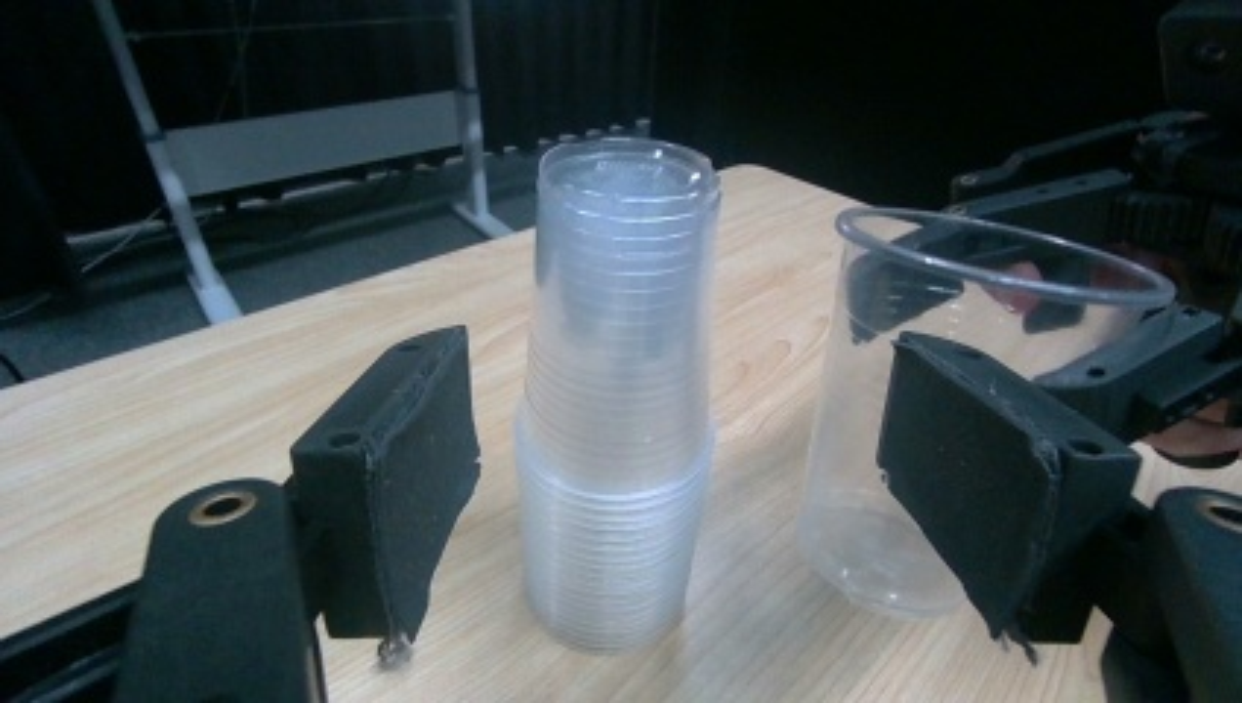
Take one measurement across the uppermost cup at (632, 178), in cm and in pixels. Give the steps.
Physical size ≈ 4.7 cm
Opposite edges: (540, 178), (716, 178)
Apparent size = 716 - 540 = 176 px
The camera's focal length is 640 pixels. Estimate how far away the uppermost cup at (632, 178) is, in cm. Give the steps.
Depth = focal length × physical size / apparent size = 640 × 4.7 / 176 = 17.1 cm
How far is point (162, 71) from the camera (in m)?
1.474
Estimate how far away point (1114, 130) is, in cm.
18.9
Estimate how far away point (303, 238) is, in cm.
178.5
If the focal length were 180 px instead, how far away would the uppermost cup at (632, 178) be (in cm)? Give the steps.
Depth = focal length × physical size / apparent size = 180 × 4.7 / 176 = 4.8 cm
